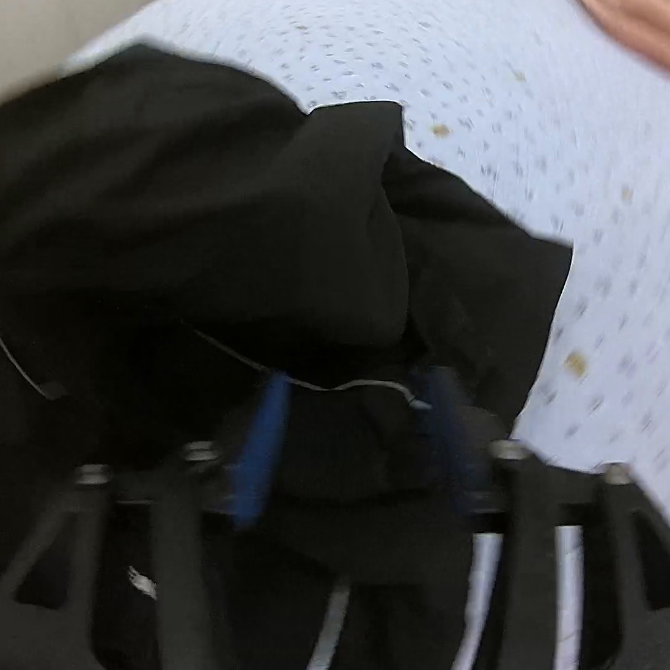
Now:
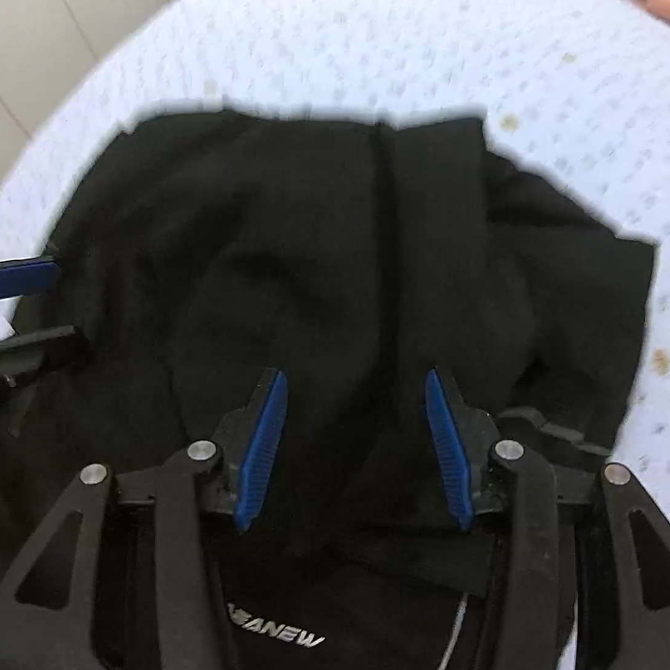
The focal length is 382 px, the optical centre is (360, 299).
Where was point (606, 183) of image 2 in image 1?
[533, 191]
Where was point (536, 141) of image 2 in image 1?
[466, 148]
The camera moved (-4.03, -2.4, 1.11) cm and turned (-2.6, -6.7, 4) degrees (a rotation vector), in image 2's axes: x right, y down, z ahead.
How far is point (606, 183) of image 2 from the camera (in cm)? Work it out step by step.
Same point in image 1: (533, 191)
Lens distortion: too large to triangulate
Estimated depth ≈ 32.7 cm
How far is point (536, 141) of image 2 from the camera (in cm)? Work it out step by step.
Same point in image 1: (466, 148)
Lens distortion: too large to triangulate
Estimated depth ≈ 36.0 cm
